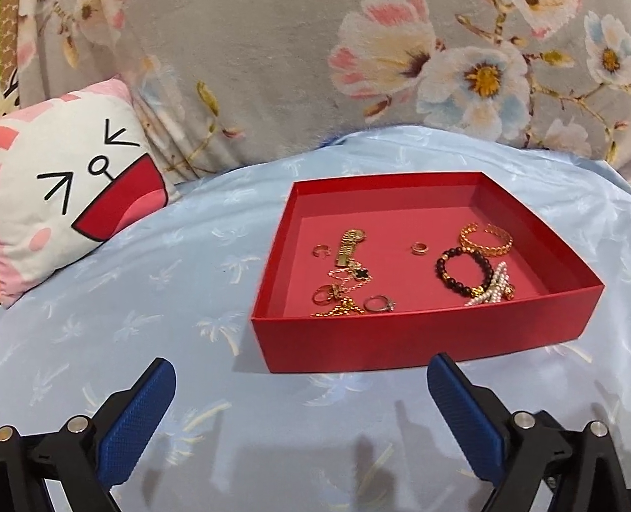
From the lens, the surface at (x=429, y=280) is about 254 millimeters away.
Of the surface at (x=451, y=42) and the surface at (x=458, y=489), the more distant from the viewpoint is the surface at (x=451, y=42).
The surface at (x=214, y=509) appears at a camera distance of 109 millimeters.
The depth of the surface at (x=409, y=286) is 252 millimeters.
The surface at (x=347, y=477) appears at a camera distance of 124 millimeters.
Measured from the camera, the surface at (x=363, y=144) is 482 millimeters away.
